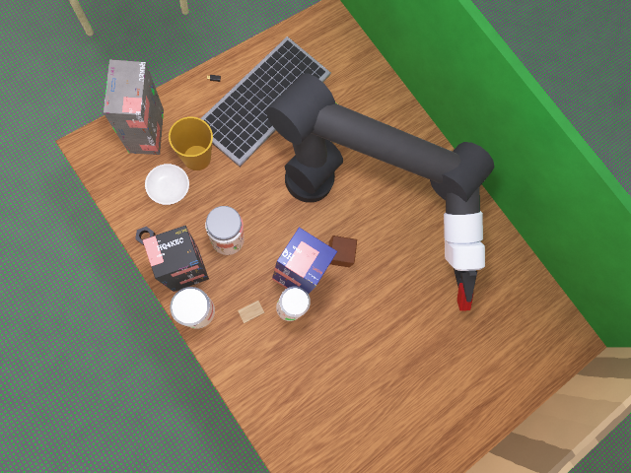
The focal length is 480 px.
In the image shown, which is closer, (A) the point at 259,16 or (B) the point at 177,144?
(B) the point at 177,144

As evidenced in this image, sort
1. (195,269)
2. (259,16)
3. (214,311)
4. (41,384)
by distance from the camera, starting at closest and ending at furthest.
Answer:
1. (195,269)
2. (214,311)
3. (41,384)
4. (259,16)

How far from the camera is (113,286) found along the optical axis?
1.675m

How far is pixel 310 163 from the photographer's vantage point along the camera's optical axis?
34.48 inches

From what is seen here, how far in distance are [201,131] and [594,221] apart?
2.443 feet

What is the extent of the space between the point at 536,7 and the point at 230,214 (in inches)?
80.19

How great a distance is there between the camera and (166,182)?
974 mm

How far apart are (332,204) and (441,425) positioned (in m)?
0.490

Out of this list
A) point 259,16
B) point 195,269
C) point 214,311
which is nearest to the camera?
point 195,269

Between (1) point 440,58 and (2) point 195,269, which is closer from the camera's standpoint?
(2) point 195,269

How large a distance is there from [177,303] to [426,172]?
481 mm

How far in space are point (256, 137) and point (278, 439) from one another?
1.966ft

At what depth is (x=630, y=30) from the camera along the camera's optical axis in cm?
221.9

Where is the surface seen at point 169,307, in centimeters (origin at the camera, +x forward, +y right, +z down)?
(92.3, -28.2, 13.8)

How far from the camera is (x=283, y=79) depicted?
41.30 inches

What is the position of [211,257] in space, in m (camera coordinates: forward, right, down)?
(0.955, -0.207, 0.042)

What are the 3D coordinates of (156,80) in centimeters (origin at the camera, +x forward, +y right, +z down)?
(187.0, -62.1, -60.9)

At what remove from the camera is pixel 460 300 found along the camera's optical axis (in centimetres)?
90.2

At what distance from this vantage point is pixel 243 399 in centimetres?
90.2

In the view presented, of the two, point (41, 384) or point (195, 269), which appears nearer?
point (195, 269)

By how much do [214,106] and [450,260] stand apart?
0.576 m

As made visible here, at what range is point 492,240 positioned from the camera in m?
1.039

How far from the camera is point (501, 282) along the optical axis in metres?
1.020
